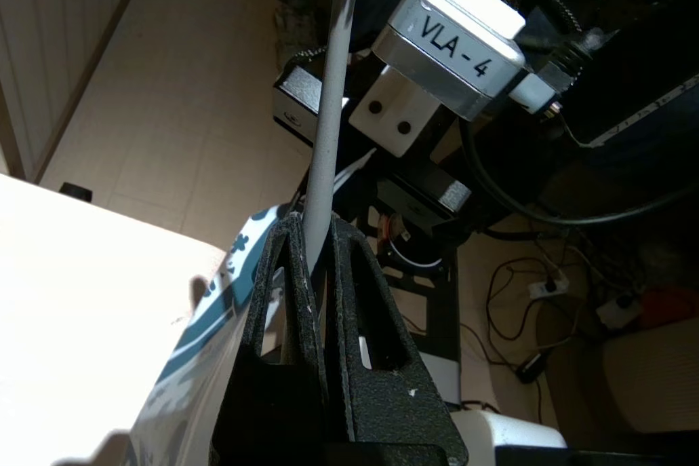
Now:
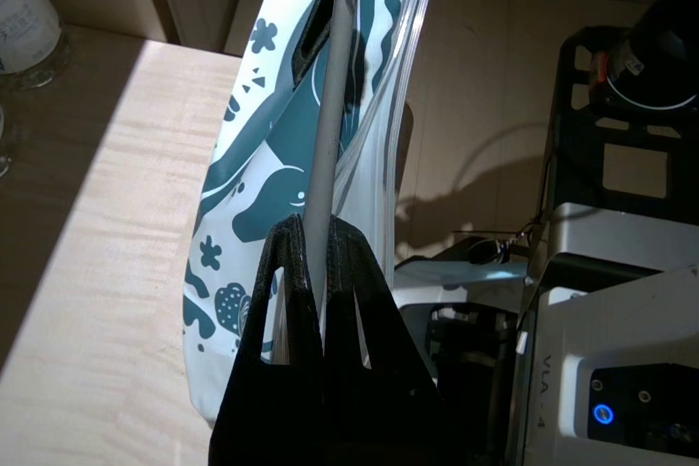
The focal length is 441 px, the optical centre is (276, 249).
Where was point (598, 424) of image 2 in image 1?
out of view
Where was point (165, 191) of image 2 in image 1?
out of view
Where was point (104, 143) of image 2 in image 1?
out of view
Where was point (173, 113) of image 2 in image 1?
[7, 252]
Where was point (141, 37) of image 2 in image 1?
out of view
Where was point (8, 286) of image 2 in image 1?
out of view
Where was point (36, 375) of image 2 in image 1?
out of view
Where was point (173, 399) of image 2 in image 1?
out of view
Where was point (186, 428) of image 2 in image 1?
out of view
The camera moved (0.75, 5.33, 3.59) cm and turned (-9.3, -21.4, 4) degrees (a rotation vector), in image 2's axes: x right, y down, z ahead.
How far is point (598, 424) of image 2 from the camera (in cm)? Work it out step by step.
In image 1: out of view, so can't triangulate
Depth by eye ≈ 38.5 cm
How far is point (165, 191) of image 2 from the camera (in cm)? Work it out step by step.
In image 1: out of view, so can't triangulate
Depth by eye ≈ 29.2 cm
